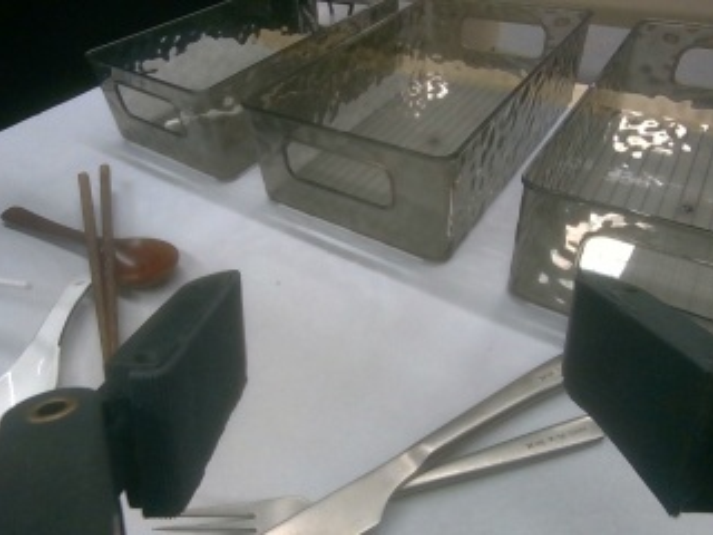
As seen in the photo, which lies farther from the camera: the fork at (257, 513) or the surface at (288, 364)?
surface at (288, 364)
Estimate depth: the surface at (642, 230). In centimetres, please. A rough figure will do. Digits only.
21
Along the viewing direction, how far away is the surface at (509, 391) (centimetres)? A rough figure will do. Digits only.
23
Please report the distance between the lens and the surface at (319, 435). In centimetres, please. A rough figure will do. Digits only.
23
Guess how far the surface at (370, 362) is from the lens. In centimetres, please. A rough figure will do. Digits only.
26
